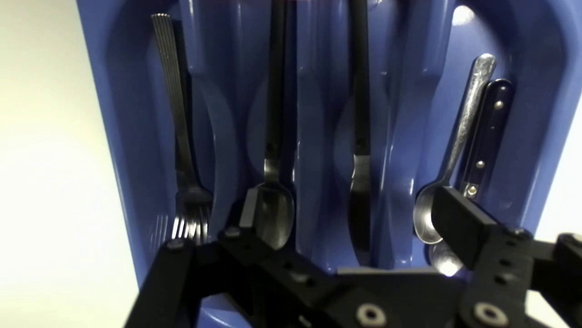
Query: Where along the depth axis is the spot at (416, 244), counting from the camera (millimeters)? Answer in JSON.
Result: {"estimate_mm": 252}
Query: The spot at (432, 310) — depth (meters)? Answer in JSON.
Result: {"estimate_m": 0.076}
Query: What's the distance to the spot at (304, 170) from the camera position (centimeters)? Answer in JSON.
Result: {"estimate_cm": 24.7}
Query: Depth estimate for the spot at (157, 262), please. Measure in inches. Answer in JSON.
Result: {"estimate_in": 3.9}
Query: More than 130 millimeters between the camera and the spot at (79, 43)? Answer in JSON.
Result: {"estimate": true}
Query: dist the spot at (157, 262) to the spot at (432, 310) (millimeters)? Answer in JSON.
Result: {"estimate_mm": 80}
